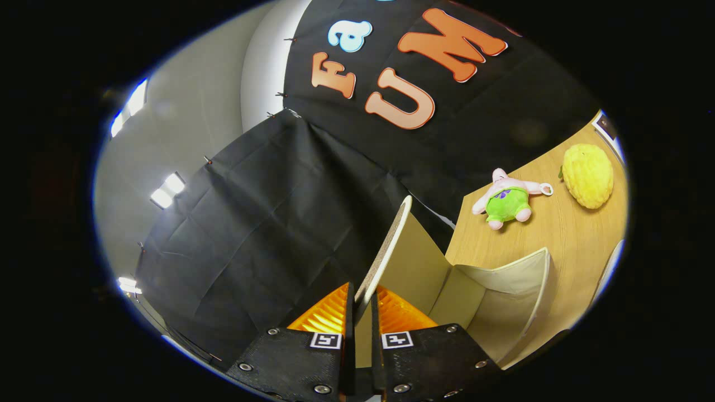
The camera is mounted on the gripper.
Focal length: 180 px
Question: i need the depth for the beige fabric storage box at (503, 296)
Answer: 25.0cm.

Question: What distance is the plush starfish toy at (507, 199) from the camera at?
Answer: 36.6cm.

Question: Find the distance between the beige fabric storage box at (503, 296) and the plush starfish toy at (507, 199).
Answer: 27.5cm.

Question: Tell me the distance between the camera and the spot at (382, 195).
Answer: 100.5cm.

